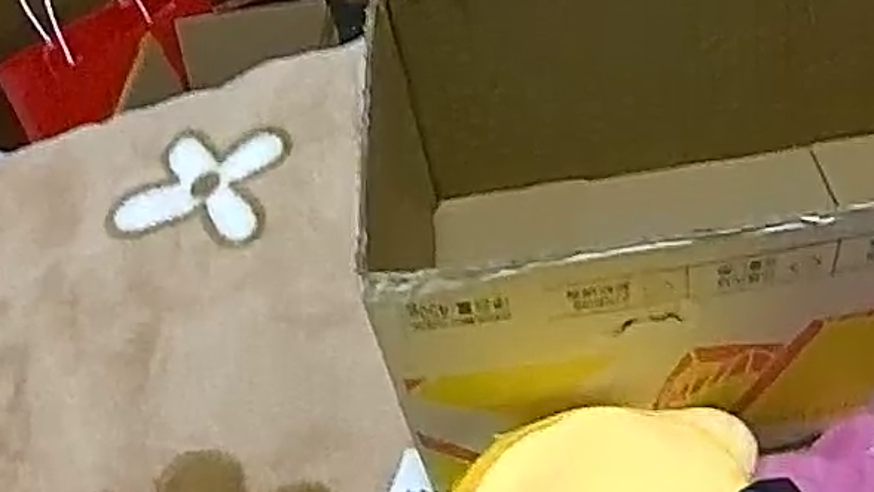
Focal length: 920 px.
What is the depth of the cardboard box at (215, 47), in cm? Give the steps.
True span ≈ 20.7 cm
Edges: (131, 72), (330, 14)
Span in the image = √((330 − 131)² + (72 − 14)²) = 207 px
Distance from the camera = focal length × true span ÷ span in the image = 920 × 20.7 ÷ 207 = 92.0 cm
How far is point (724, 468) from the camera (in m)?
0.213
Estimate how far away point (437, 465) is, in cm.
28.2
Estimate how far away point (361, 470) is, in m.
0.317
